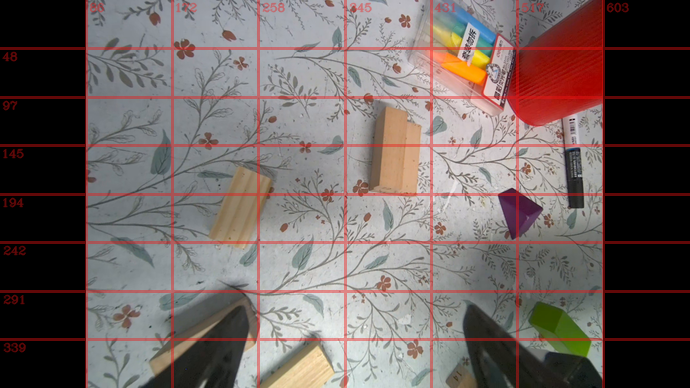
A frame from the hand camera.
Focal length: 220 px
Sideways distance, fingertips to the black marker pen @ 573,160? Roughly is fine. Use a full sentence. Lining my fingers up with the black marker pen @ 573,160 takes a sideways move of 321 millimeters right.
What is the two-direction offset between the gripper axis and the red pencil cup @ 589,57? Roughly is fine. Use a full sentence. The in-plane displacement between the gripper axis and the red pencil cup @ 589,57 amounts to 242 millimeters right and 105 millimeters up.
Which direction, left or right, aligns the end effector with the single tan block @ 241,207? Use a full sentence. Aligning the TCP with the single tan block @ 241,207 requires a shift to the left.
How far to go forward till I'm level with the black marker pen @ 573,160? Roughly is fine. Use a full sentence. Depth-wise, along the approach, the black marker pen @ 573,160 lies in front of the fingers by 238 millimeters.
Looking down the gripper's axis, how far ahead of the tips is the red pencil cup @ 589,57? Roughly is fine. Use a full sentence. To be level with the red pencil cup @ 589,57, the gripper must still advance 194 millimeters.
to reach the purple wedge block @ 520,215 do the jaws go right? yes
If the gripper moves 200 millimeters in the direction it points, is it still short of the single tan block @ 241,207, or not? no
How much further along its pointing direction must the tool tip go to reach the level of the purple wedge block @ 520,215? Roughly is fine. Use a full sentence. Measured along the approach axis, the fingertips are short of the purple wedge block @ 520,215 by 161 millimeters.
